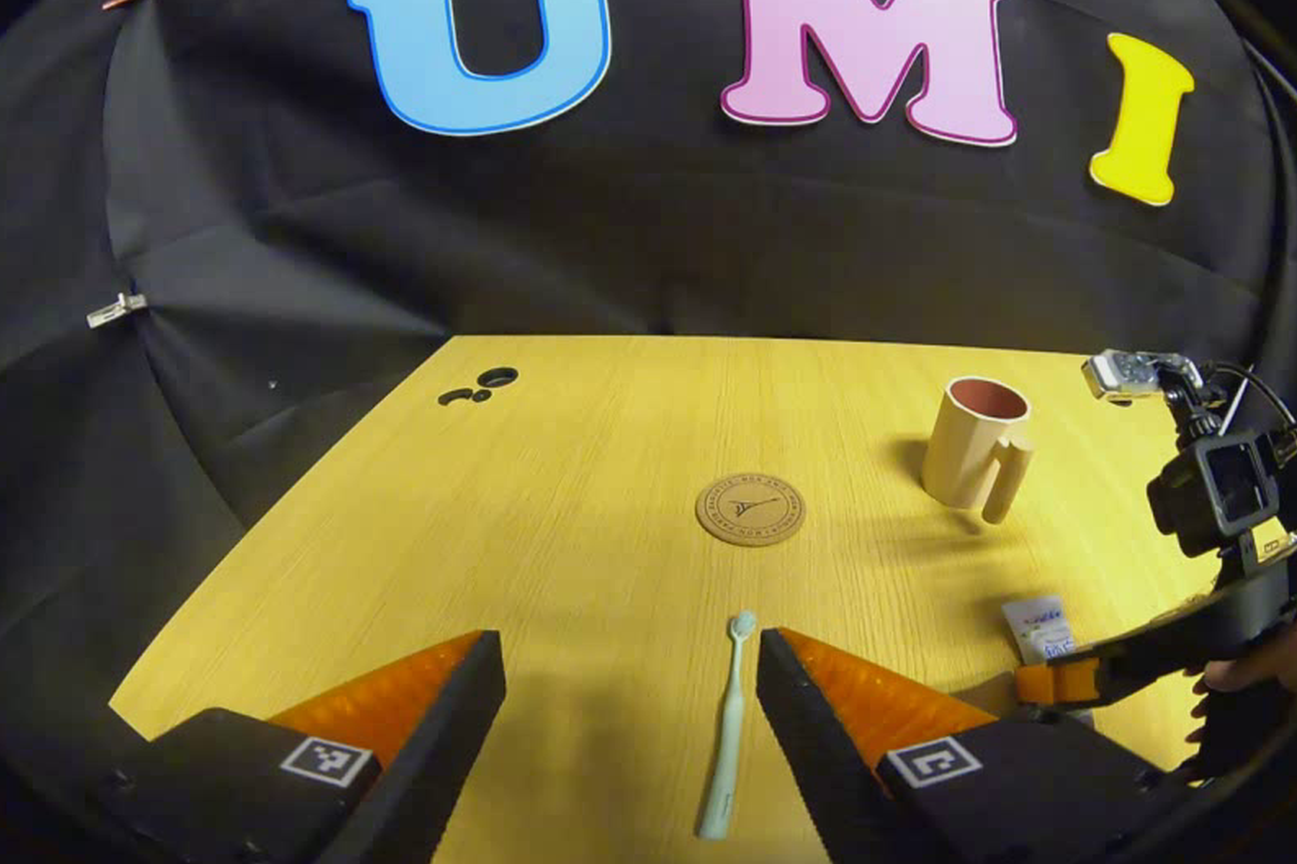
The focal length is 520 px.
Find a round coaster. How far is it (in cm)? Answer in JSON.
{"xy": [749, 511], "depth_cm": 40.4}
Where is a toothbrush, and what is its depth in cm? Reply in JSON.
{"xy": [731, 722], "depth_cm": 23.9}
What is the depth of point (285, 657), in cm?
27.3
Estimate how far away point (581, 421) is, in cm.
54.3
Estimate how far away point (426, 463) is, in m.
0.485
